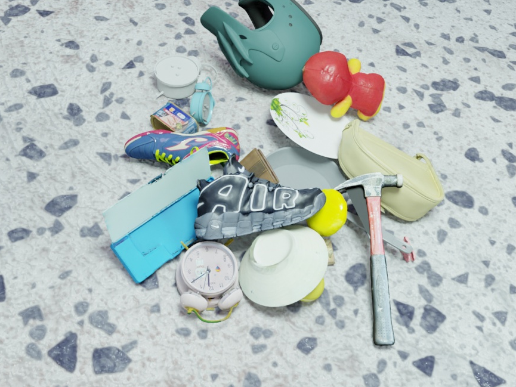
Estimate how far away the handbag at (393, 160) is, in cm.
117.0
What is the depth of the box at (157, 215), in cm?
103.9
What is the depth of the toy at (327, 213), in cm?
105.1
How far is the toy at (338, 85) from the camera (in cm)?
127.2
